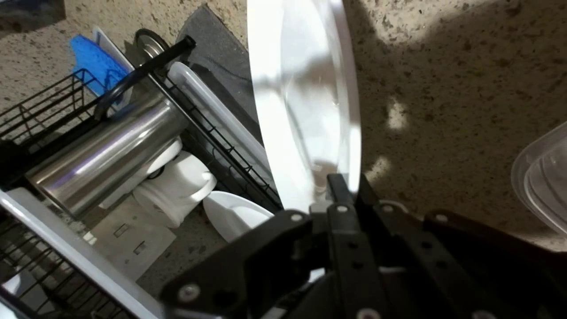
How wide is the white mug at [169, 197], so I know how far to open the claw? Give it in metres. Edge to edge, the white mug at [169, 197] spans 0.076 meters.
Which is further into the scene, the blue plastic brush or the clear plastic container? Of the blue plastic brush and the clear plastic container, the one sitting further away is the blue plastic brush.
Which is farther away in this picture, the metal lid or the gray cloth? In terms of distance to the camera, between the metal lid and the gray cloth the larger belongs to the metal lid.
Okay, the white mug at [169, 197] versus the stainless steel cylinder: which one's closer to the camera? Of the white mug at [169, 197] and the stainless steel cylinder, the lower depth value goes to the stainless steel cylinder.
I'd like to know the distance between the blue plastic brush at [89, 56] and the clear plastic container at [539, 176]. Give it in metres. A straight line from the blue plastic brush at [89, 56] to the clear plastic container at [539, 176] would be 0.540 meters long.
